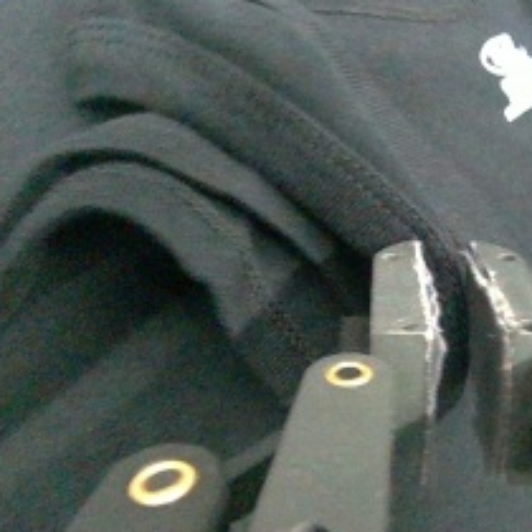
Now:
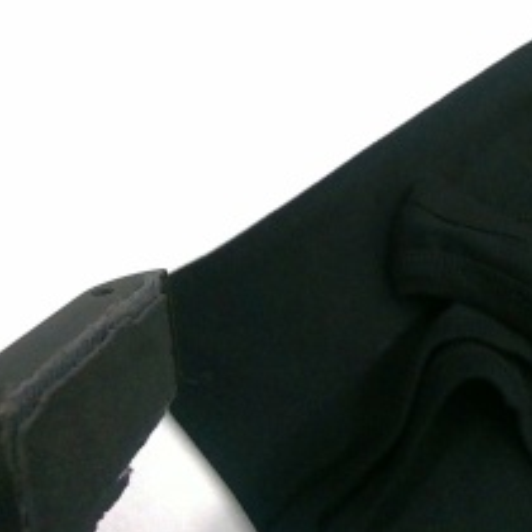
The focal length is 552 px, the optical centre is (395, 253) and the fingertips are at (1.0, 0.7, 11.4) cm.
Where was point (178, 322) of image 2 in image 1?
out of view
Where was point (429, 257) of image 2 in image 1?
[115, 31]
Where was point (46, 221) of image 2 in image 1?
out of view
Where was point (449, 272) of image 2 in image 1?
[144, 57]
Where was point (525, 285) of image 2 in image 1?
[261, 80]
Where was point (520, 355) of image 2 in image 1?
[237, 199]
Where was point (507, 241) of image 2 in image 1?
[242, 7]
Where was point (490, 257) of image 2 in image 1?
[206, 29]
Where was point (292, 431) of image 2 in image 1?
out of view
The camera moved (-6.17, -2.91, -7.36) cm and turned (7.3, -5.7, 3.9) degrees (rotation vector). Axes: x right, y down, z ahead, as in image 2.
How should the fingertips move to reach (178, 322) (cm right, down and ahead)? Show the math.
Match in image 1: out of view, so can't triangulate
Depth by eye ≈ 18.6 cm
Right of the camera = (x − centre x) × depth ÷ focal length = (178 − 395) × 18.6 ÷ 552 = -7.3 cm
Down from the camera = (y − centre y) × depth ÷ focal length = (322 − 253) × 18.6 ÷ 552 = 2.3 cm
Offset = (right, down, depth) − fingertips = (-7.3, 2.3, 18.6) − (1.0, 0.7, 11.4) = (-8.3, 1.6, 7.2) cm
Would the fingertips close on that exact spot? no
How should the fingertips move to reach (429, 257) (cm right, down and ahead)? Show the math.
Match in image 1: (115, 31)
Lens distortion: small
Corrected for the turn = (115, 31) rotated by (-7.3, 5.7, -3.9) degrees = (179, 133)
Disparity in x = 179 − 429 = -250 px
Pixels from centre = 179 − 395 = -216 px
Depth = (focal length × move right − pixels from centre × move ahead) ÷ disparity = (552 × (-6.17) − (-216) × (-7.36)) ÷ (-250) = (-3405.84 − 1589.76) ÷ (-250) = -4995.6 ÷ (-250) = 20.0 cm
Right of the camera = (x − centre x) × depth ÷ focal length = (429 − 395) × 20.0 ÷ 552 = 1.2 cm
Down from the camera = (y − centre y) × depth ÷ focal length = (257 − 253) × 20.0 ÷ 552 = 0.1 cm
Offset = (right, down, depth) − fingertips = (1.2, 0.1, 20.0) − (1.0, 0.7, 11.4) = (0.2, -0.6, 8.6) cm
Would the fingertips close on that exact spot? no
